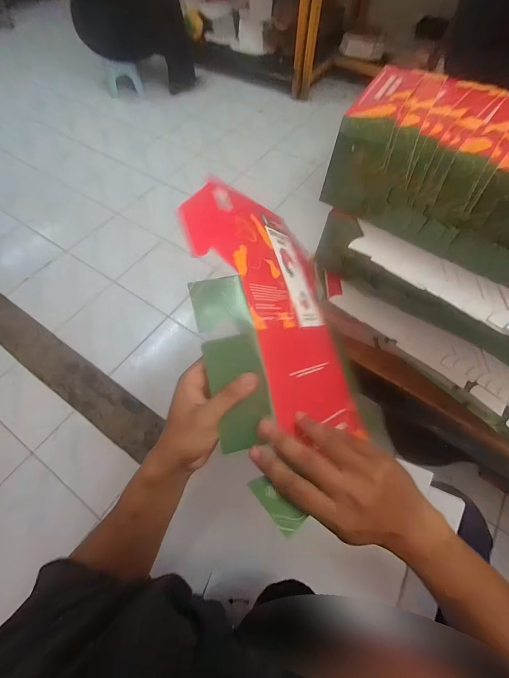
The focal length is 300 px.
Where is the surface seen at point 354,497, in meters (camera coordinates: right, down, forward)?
(0.075, 0.120, 0.224)

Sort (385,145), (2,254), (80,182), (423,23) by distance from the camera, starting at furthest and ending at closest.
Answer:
(423,23), (80,182), (2,254), (385,145)

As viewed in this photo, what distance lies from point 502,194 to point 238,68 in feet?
8.520

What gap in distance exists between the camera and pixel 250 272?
1.027 feet

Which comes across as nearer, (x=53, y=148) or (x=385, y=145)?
(x=385, y=145)

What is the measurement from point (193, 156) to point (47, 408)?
1.570 meters

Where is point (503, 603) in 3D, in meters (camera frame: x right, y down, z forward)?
(0.227, 0.242, 0.270)

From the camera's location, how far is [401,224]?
0.379 m

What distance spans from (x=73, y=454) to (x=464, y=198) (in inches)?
42.08

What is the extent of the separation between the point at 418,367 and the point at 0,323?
1377 mm

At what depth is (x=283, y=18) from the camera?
1898mm

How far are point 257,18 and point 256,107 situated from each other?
544 mm

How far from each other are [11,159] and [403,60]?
2.330 m

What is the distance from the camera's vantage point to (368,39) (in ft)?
6.257

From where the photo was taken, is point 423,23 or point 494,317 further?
point 423,23

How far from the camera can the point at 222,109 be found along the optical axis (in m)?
2.015

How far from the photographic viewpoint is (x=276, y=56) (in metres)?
2.008

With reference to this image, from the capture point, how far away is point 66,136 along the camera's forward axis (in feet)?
5.774

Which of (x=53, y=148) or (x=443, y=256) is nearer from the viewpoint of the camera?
(x=443, y=256)

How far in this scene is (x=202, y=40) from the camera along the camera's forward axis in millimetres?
2075

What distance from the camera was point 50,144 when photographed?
67.62 inches

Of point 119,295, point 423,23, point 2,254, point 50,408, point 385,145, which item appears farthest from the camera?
point 423,23

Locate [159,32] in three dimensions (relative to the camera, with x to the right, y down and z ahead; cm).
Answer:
(-58.3, -189.2, 182.6)
